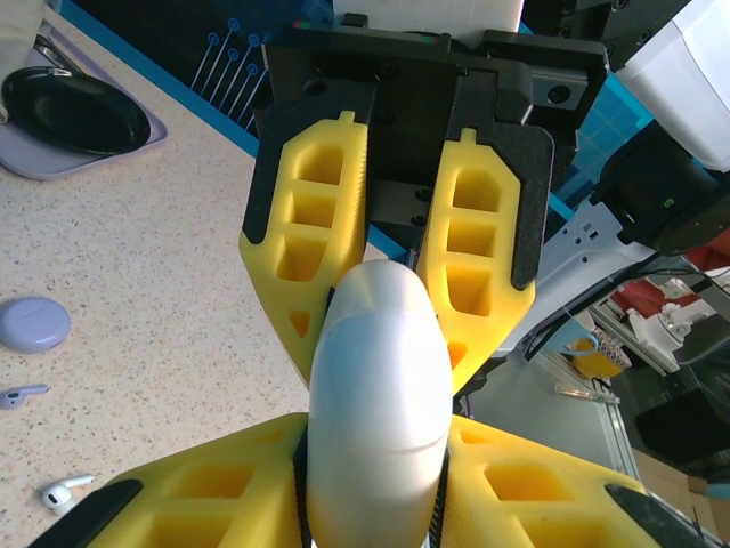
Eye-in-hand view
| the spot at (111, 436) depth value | 360 mm |
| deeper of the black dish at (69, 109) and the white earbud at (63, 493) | The black dish |
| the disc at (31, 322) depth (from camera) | 359 mm |
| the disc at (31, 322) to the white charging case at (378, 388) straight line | 407 mm |
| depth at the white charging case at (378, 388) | 59 mm |
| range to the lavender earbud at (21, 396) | 330 mm |
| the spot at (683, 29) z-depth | 211 mm |
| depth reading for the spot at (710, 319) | 1290 mm |
